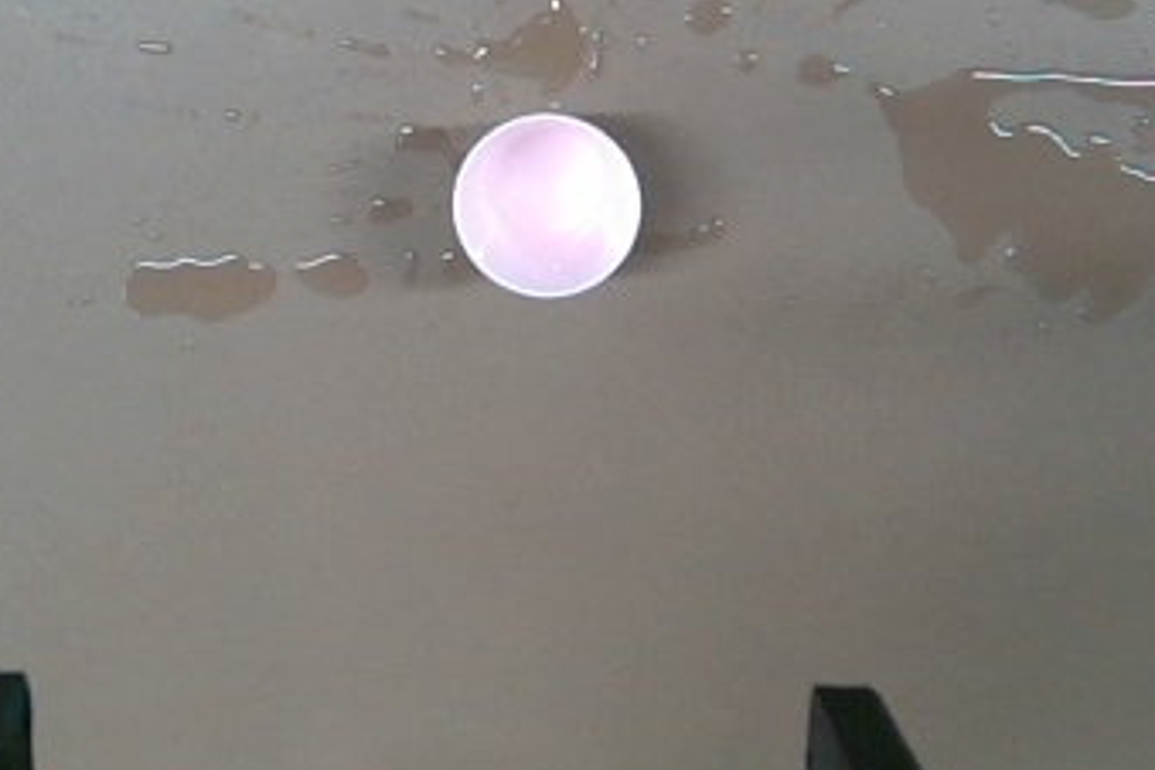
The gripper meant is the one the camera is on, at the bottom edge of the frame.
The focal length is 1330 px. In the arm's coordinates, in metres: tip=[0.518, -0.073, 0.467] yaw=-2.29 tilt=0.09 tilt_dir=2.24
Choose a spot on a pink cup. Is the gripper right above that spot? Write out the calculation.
Pink cup: at (550, 209)
Spot straight below the gripper: (496, 240)
Error right in the picture ≈ 0.023 m
Error up in the picture ≈ 0.011 m
Picture right, in the arm's axes = (cos(yaw), sin(yaw)) = (cos(-2.29), sin(-2.29)) = (-0.659, -0.752)
Picture up, in the arm's axes = (-sin(yaw), cos(yaw)) = (0.752, -0.659)
Move = error right × picture right + error up × picture up = 0.023 × (-0.659, -0.752) + 0.011 × (0.752, -0.659) = (-0.007, -0.025) m
Target = tip + move = (0.518, -0.073) + (-0.007, -0.025) = (0.511, -0.098) m
Length of the move = √((-0.007)² + (-0.025)²) = 0.026 m
Lined up (within 0.02 m)? 0.026 ≥ 0.02, so no
